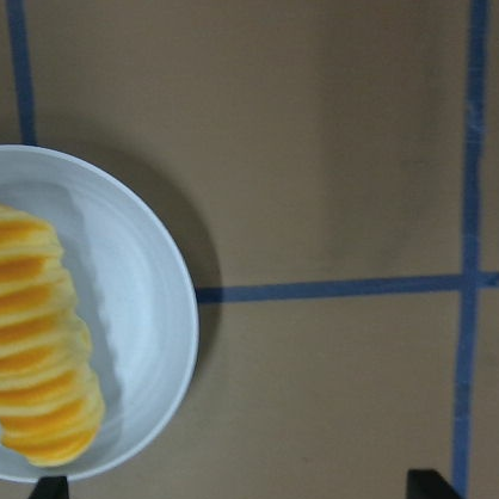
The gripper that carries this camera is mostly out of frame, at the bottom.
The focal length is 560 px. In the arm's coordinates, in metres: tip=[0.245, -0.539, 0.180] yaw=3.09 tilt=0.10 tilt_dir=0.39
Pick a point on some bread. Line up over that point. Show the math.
Bread: at (30, 347)
Going straight down, the gripper lands at: (239, 336)
Error right in the picture ≈ -0.111 m
Error up in the picture ≈ 0.006 m
Picture right, in the arm's axes = (cos(yaw), sin(yaw)) = (cos(3.09), sin(3.09)) = (-0.999, 0.052)
Picture up, in the arm's axes = (-sin(yaw), cos(yaw)) = (-0.052, -0.999)
Move = error right × picture right + error up × picture up = -0.111 × (-0.999, 0.052) + 0.006 × (-0.052, -0.999) = (0.111, -0.012) m
Goal = tip + move = (0.245, -0.539) + (0.111, -0.012) = (0.356, -0.551) m
Distance to move = √(0.111² + (-0.012)²) = 0.112 m
Lined up before the move (within 0.02 m)? 0.112 ≥ 0.02, so no
